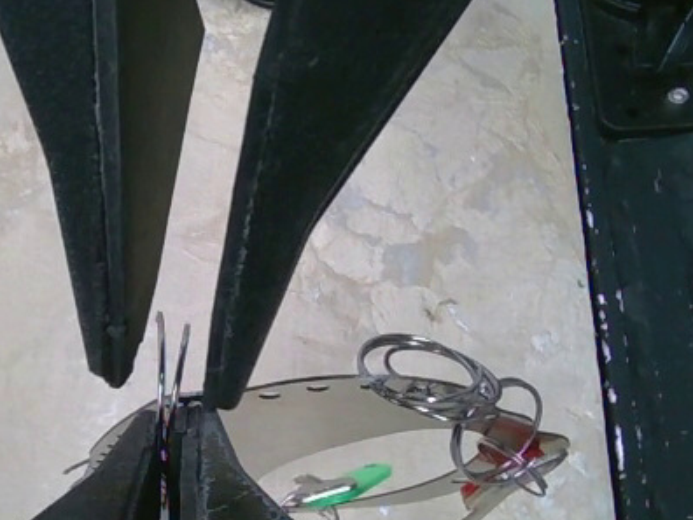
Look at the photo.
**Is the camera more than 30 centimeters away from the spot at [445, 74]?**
Yes

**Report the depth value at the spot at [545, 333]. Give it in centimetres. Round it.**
37

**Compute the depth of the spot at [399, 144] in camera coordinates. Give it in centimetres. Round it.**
43

